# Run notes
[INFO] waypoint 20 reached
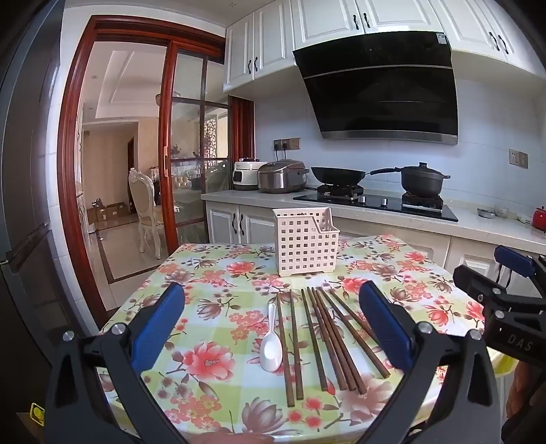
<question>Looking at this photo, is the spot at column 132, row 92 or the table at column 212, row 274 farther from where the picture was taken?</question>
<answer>The spot at column 132, row 92.</answer>
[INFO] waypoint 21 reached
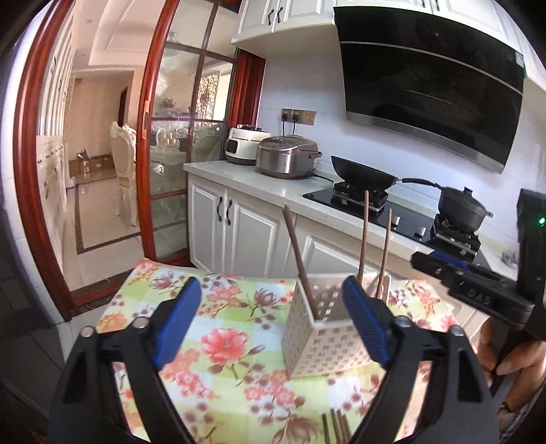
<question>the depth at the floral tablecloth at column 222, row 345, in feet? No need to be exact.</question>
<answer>I'd estimate 1 foot.</answer>
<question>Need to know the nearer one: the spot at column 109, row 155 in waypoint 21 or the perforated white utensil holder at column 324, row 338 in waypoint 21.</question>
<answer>The nearer one is the perforated white utensil holder at column 324, row 338 in waypoint 21.</answer>
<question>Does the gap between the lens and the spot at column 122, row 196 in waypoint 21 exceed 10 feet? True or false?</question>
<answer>False.</answer>
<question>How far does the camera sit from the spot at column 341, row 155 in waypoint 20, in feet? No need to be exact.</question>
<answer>Depth: 4 feet.</answer>
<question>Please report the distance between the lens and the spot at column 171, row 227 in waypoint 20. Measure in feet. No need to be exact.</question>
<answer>Around 5 feet.</answer>
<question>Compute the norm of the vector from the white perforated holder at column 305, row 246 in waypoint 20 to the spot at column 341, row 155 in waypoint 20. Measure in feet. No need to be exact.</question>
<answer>Roughly 4 feet in a straight line.</answer>
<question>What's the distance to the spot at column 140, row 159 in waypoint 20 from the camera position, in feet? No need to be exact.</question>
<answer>Close to 14 feet.</answer>
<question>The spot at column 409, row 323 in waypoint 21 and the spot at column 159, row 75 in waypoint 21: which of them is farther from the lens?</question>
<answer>I'd go with the spot at column 159, row 75 in waypoint 21.</answer>
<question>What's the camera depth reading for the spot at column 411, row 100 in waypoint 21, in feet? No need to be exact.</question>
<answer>Roughly 2 feet from the viewpoint.</answer>
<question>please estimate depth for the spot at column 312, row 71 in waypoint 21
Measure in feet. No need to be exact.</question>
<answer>I'd estimate 4 feet.</answer>
